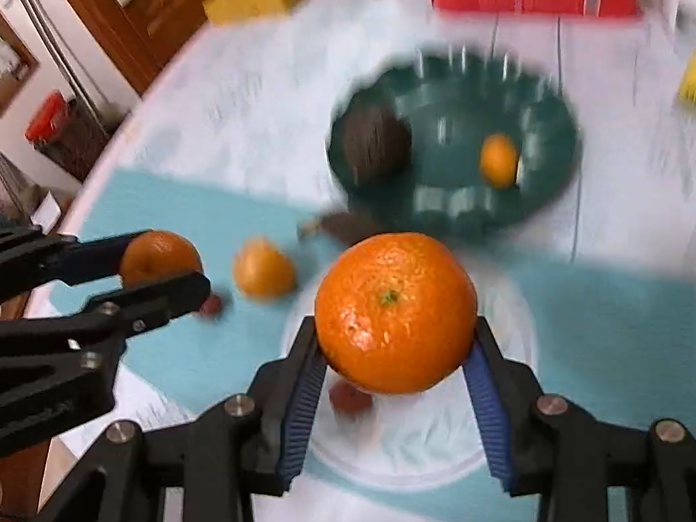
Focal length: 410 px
Q1. the larger bright orange mandarin how wide
(Unit: centimeters) Answer in a sentence.
A1. To grasp the larger bright orange mandarin, the gripper must open about 4.5 cm.

